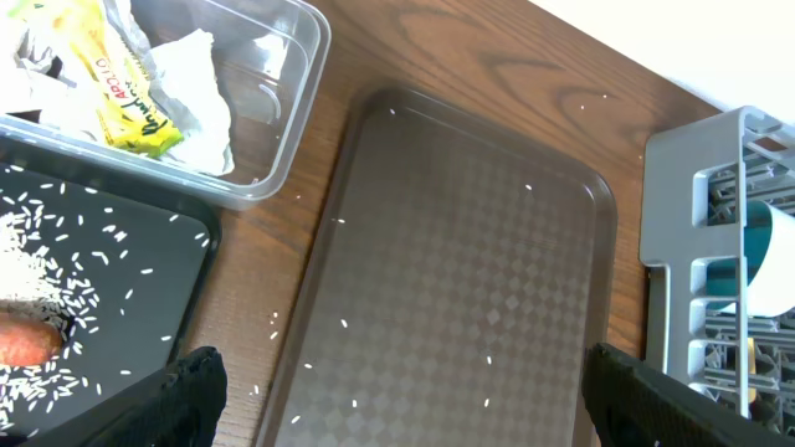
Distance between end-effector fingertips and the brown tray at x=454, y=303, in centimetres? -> I'd put it at 26.9 centimetres.
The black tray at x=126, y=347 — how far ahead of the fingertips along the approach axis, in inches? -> I'd say 5.2 inches.
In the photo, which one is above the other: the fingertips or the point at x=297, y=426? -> The fingertips appear above the point at x=297, y=426 in the photo.
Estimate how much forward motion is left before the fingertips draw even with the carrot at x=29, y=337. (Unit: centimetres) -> The carrot at x=29, y=337 is 10.8 centimetres ahead.
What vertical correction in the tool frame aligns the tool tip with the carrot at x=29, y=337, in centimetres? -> For the arm to point straight at the carrot at x=29, y=337, its up/down shift in the gripper's frame is 8.9 centimetres down.
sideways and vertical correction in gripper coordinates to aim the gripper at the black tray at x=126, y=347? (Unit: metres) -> The sideways and vertical offset from the gripper's axis to the black tray at x=126, y=347 is 0.182 metres to the left and 0.118 metres down.
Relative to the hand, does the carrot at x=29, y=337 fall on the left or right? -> Easy: left.
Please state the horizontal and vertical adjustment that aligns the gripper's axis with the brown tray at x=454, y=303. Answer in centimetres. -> The gripper should go 4.7 centimetres to the right and 14.8 centimetres down.
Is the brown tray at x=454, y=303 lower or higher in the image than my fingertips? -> In the image, the brown tray at x=454, y=303 appears higher than the fingertips.
